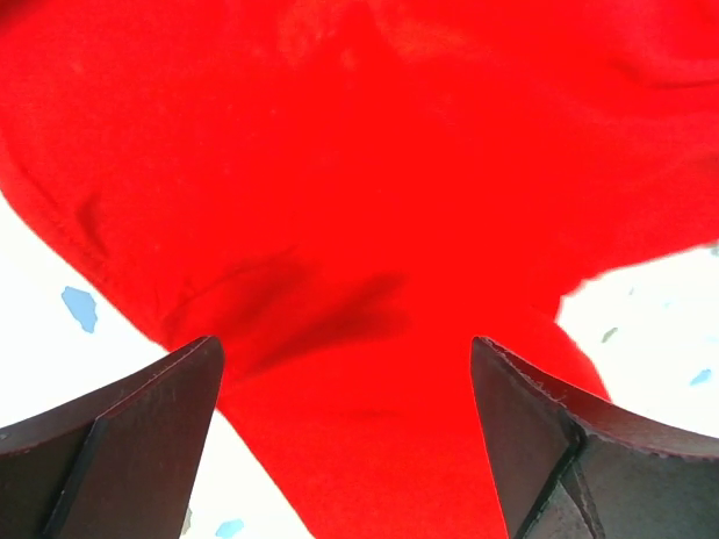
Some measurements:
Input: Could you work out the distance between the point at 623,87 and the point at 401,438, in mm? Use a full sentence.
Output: The point at 623,87 and the point at 401,438 are 188mm apart.
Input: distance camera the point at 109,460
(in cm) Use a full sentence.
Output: In this image, the depth of the point at 109,460 is roughly 8.3cm.
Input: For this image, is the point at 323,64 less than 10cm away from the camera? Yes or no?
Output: no
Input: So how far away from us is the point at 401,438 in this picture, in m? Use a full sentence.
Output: From the lens, the point at 401,438 is about 0.218m away.
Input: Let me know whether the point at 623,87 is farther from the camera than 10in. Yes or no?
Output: no
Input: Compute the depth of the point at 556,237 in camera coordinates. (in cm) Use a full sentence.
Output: The point at 556,237 has a depth from the camera of 20.4cm.
